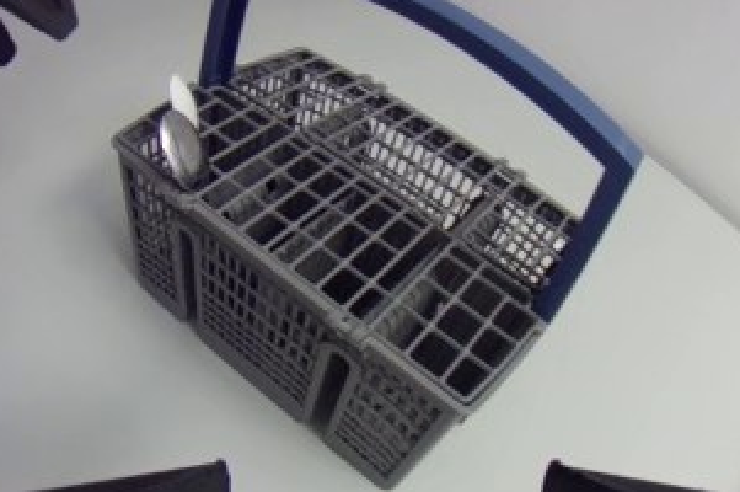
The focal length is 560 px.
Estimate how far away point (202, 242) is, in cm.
25.7
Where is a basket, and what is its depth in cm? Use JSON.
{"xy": [357, 261], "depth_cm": 24.4}
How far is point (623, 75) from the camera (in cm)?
58.1
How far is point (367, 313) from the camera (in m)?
0.231
